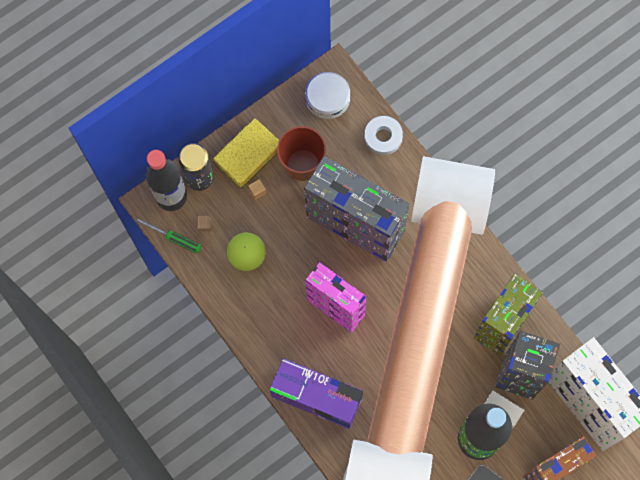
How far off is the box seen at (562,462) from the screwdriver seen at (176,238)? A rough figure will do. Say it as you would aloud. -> Three feet.
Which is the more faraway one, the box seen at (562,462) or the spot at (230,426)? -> The spot at (230,426).
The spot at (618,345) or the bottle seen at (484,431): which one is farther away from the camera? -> The spot at (618,345).
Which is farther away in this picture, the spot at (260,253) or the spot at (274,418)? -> The spot at (274,418).
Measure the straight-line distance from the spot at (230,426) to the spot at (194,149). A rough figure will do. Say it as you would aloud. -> Three feet.
